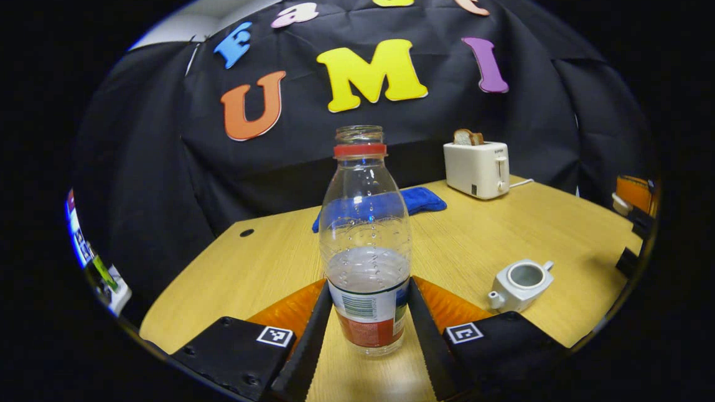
From where the camera sits, does the spot at (x=452, y=220) lie nearer than the spot at (x=397, y=221)?
Answer:
no
Report the depth value at the spot at (x=311, y=55).
Answer:
~20.3 in
Is the spot at (x=295, y=320) nearer the camera than the spot at (x=389, y=93) is?
Answer:
yes
Work out how far the spot at (x=460, y=292) is from the camera's viewpoint.
Answer:
~8.2 in
Straight-line distance, the spot at (x=397, y=221) to the spot at (x=295, y=320)?
Answer:
~3.4 in
what depth is the spot at (x=429, y=335) at
Answer:
~2.9 in
